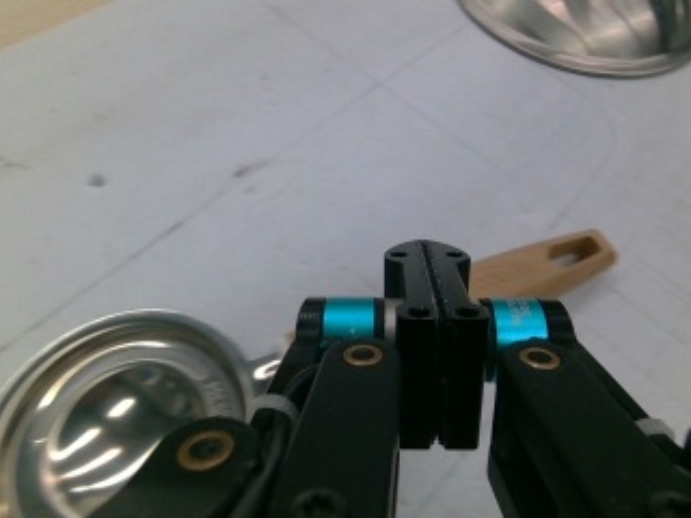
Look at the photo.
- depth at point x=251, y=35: 22.7 centimeters.
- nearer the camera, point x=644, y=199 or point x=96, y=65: Point x=644, y=199.
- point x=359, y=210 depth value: 18.0 centimeters.
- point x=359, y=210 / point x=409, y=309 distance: 10.6 centimeters.
